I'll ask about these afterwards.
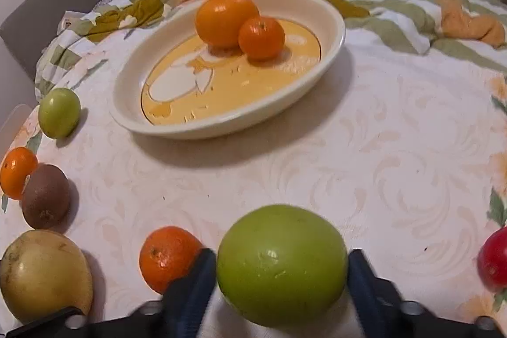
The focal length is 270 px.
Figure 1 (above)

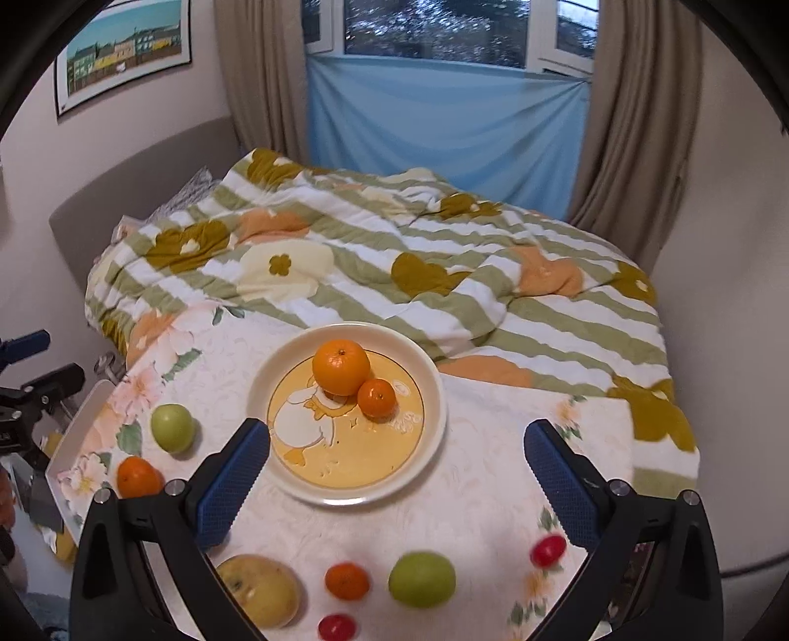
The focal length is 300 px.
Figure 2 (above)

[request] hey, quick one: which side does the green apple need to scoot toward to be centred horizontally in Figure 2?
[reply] right
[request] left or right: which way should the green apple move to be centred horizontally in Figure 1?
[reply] right
